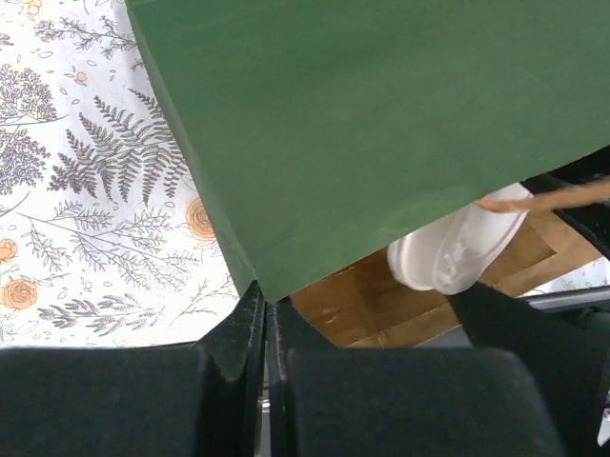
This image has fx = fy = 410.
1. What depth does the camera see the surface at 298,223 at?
137 mm
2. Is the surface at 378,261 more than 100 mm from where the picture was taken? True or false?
True
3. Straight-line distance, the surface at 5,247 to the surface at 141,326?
133 mm
